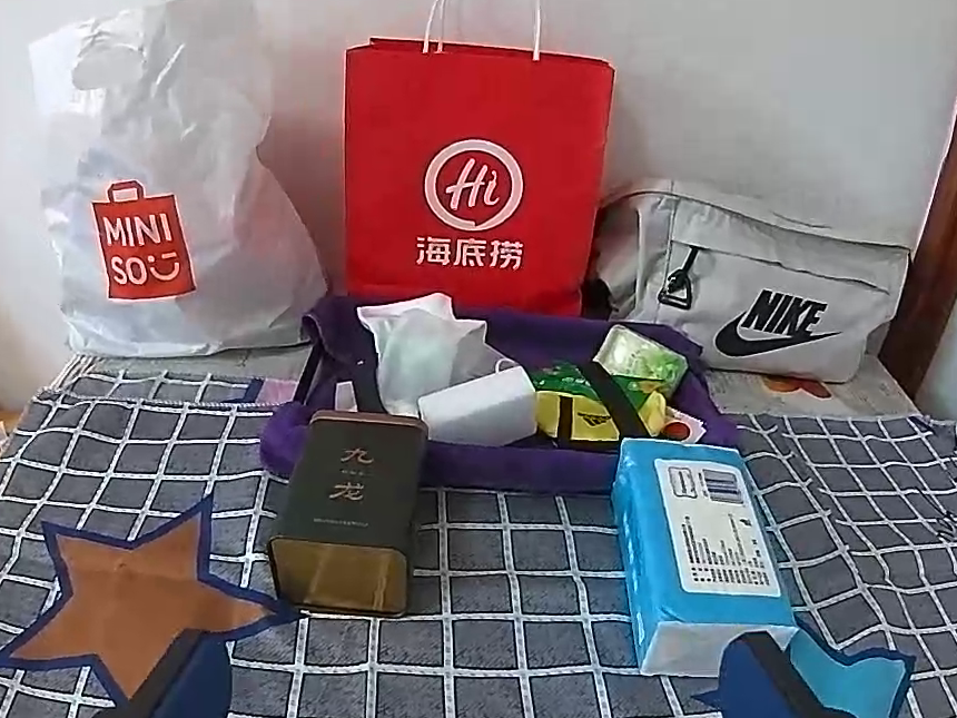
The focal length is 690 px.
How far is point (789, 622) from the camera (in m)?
0.351
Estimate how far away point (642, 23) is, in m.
0.577
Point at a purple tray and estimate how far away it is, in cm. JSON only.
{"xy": [509, 468], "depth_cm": 47.8}
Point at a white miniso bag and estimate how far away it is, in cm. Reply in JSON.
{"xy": [165, 194], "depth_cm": 46.1}
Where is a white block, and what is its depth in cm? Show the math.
Position in the image: (482, 405)
Edge pixels: (468, 380), (494, 447)
Size in the image = sqrt((494 - 468)^2 + (447 - 380)^2) = 72 px
True size: about 5.1 cm
Distance = focal length * true size / size in the image = 690 * 5.1 / 72 = 48.9 cm
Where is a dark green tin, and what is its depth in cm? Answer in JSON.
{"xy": [351, 511], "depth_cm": 37.9}
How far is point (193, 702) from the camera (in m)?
0.096
